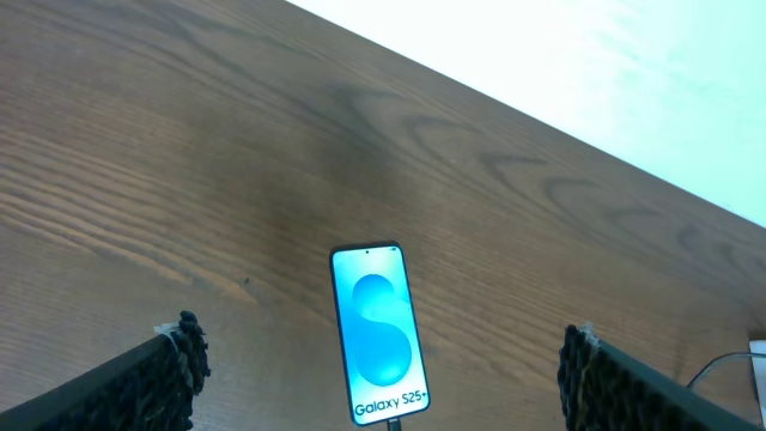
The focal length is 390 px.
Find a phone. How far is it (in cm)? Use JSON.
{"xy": [384, 366], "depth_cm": 35.6}
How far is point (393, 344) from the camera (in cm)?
36.5
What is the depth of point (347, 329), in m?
0.357
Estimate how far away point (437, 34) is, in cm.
46.6
